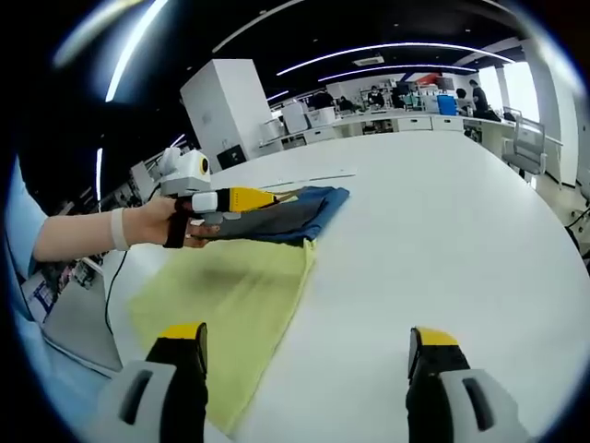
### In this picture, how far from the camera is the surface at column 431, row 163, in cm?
37.5

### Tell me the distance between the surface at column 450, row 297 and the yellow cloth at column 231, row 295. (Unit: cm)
23.7

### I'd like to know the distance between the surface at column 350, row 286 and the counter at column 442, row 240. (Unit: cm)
12.6

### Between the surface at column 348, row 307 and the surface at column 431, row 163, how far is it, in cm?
41.5

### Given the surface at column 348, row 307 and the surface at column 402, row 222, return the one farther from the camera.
surface at column 402, row 222

